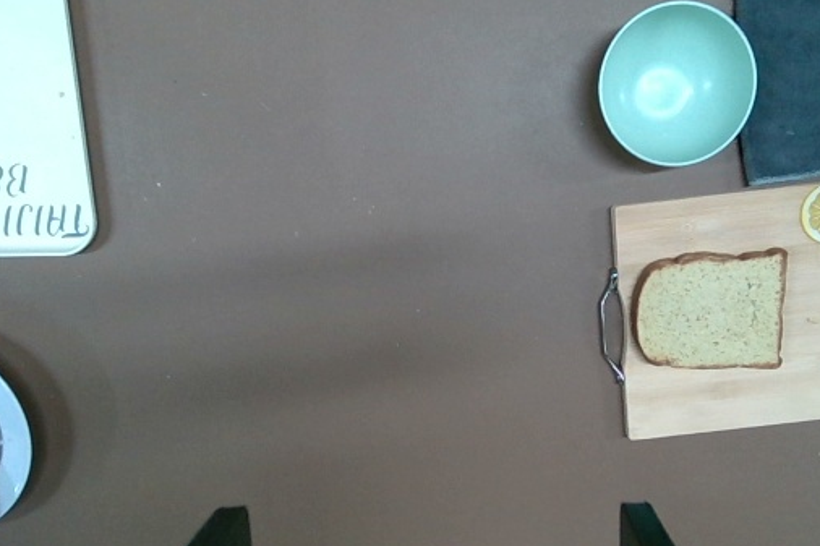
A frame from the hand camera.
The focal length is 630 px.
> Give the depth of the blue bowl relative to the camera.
22.0 inches.
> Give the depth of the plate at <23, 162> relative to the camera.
22.6 inches.
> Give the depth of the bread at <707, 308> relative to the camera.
23.8 inches.
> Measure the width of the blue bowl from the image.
5.3 inches.
